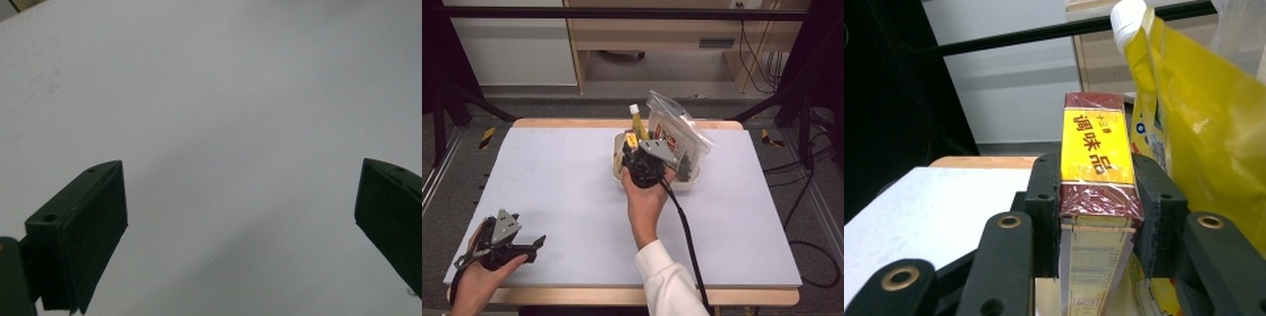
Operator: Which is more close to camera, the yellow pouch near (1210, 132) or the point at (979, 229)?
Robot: The yellow pouch near (1210, 132).
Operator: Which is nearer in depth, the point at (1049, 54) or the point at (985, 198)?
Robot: The point at (985, 198).
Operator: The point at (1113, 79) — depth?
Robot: 134.2 cm.
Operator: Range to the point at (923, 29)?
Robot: 120.2 cm.
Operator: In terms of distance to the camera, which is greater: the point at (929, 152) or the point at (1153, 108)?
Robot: The point at (929, 152).
